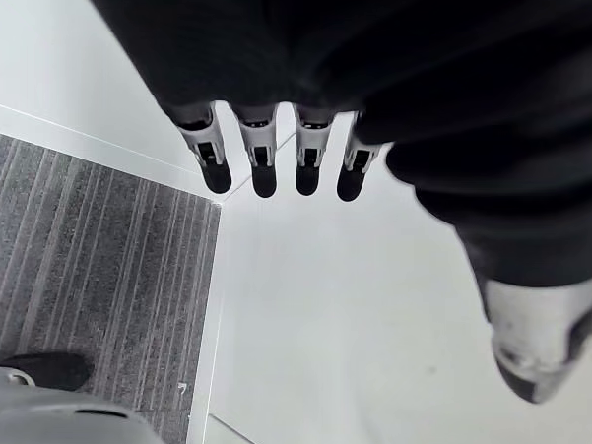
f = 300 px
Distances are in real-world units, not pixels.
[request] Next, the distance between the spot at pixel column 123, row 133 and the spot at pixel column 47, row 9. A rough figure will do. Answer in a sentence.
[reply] The spot at pixel column 47, row 9 lies at a distance from the spot at pixel column 123, row 133 of about 22cm.
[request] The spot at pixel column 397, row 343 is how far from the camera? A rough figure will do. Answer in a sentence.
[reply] From the viewpoint of this photo, the spot at pixel column 397, row 343 is 22cm away.
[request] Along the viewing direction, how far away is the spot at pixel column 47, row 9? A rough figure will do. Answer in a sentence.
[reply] In camera coordinates, the spot at pixel column 47, row 9 has a depth of 29cm.
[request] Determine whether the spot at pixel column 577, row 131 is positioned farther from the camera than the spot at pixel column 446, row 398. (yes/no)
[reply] no
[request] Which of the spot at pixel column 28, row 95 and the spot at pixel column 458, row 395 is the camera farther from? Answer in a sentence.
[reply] Depth comparison of the spot at pixel column 28, row 95 and the spot at pixel column 458, row 395: the farther is the spot at pixel column 28, row 95.
